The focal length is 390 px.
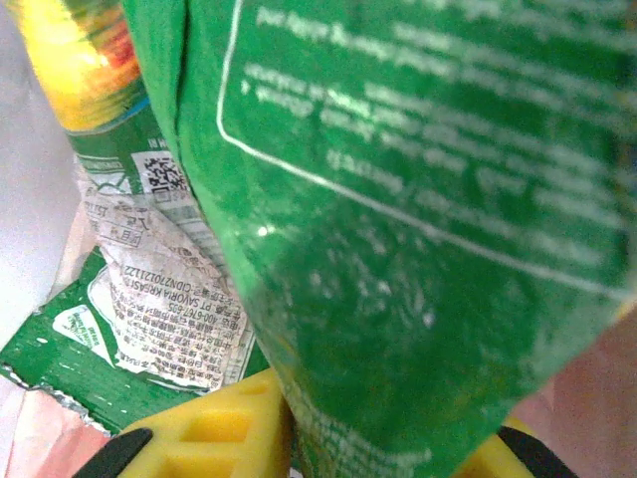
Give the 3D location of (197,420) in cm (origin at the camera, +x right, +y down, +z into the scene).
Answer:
(-2.2, 3.3, 7.0)

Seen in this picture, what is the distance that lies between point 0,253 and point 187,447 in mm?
268

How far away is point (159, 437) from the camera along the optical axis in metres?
0.06

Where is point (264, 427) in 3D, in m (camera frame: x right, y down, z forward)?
(-0.009, 0.031, 0.064)

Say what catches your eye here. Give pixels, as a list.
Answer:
- white label [160,300]
- green packet [418,229]

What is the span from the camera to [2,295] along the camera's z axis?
0.25 m

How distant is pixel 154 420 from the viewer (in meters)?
0.07

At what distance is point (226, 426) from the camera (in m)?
0.07

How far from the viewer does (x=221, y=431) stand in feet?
0.24

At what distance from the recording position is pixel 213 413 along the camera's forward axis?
7.1 cm

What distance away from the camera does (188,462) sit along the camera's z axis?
58mm

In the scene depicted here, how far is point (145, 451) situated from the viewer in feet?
0.19
